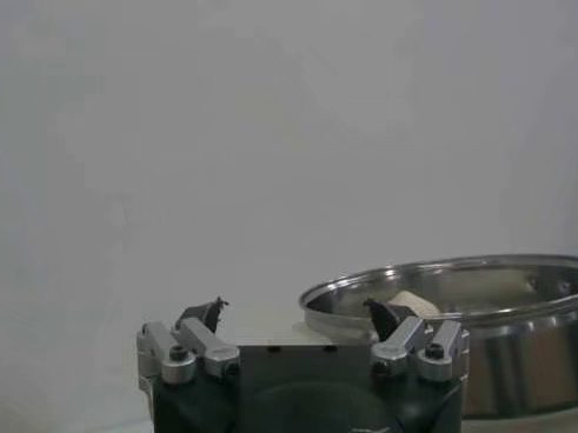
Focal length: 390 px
> How far back from the lens is point (118, 221)? Measure in millimetres. A rough figure will do. Leave out the unit.
678
> What distance separates point (145, 25) from the camera? Measure in millimetres. A rough figure will do. Leave out the unit.
669
> What's the camera's distance to point (442, 101)? Measure in millimetres. A rough figure will do. Leave out the unit.
752
